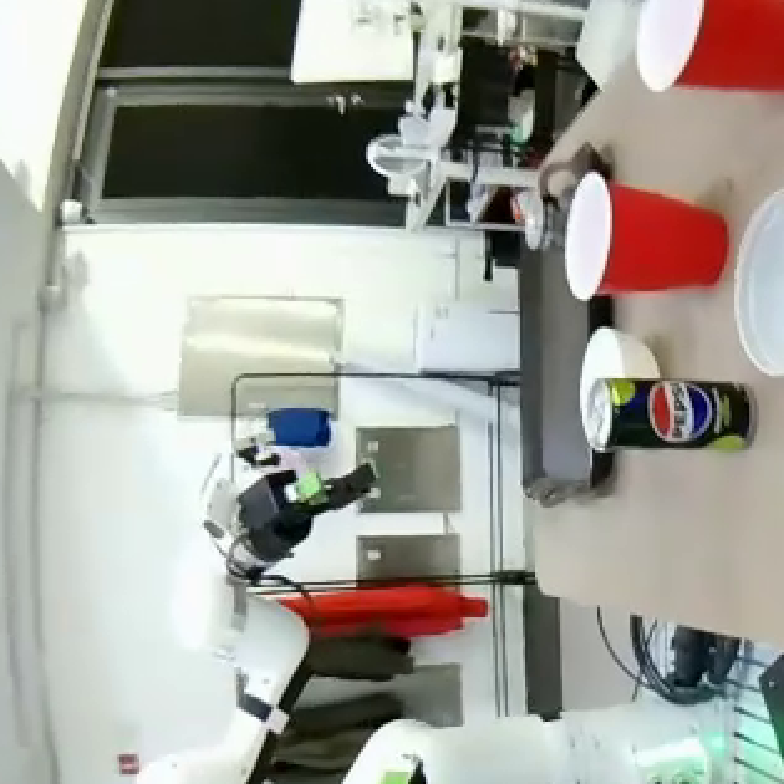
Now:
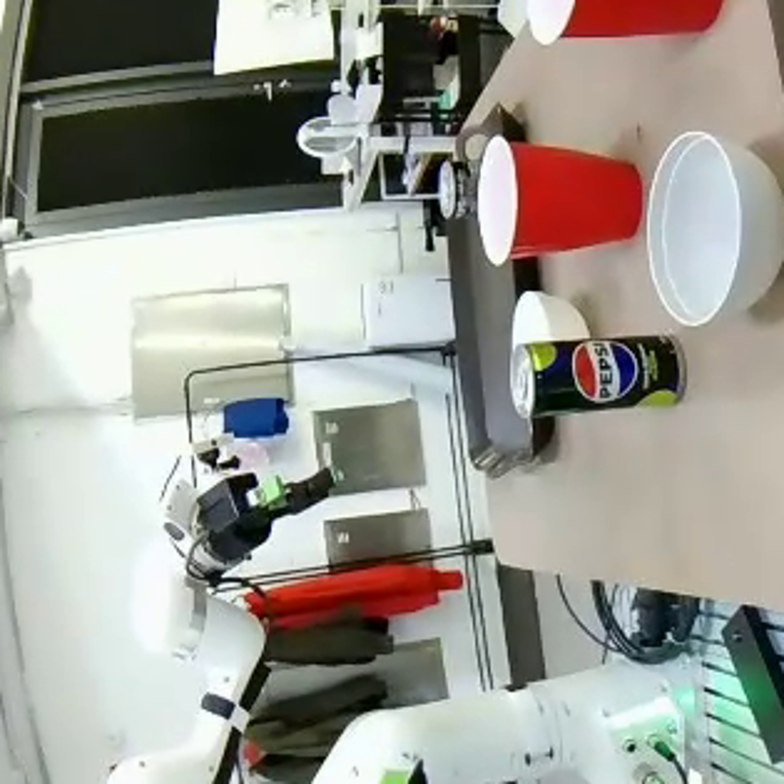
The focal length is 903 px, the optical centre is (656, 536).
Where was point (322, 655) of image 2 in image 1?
[341, 669]
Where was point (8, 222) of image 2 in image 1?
[71, 205]
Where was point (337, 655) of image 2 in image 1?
[355, 670]
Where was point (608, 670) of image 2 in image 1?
[639, 707]
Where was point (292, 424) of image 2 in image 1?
[334, 437]
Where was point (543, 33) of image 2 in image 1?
[654, 78]
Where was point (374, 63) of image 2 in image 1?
[450, 88]
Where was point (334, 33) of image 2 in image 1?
[414, 54]
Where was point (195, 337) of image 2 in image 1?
[246, 341]
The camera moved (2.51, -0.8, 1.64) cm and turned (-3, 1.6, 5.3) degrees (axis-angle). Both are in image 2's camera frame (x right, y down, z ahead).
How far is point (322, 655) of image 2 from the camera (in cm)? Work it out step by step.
Same point in image 1: (341, 669)
Lens distortion: too large to triangulate
Depth by eye ≈ 405.0 cm
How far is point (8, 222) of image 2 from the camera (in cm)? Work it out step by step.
Same point in image 1: (71, 205)
Lens distortion: too large to triangulate
Depth by eye ≈ 309.4 cm
